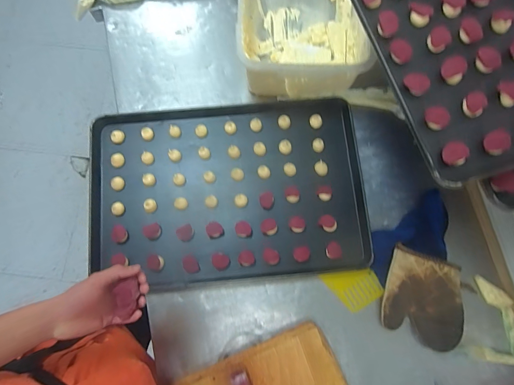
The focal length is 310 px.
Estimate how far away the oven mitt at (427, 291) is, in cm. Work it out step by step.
Edges: (396, 246), (452, 350)
Actual size ≈ 24.3 cm
Size in the image = √((452 − 396)² + (350 − 246)²) = 118 px
Distance from the camera = focal length × actual size ÷ size in the image = 310 × 24.3 ÷ 118 = 63.8 cm
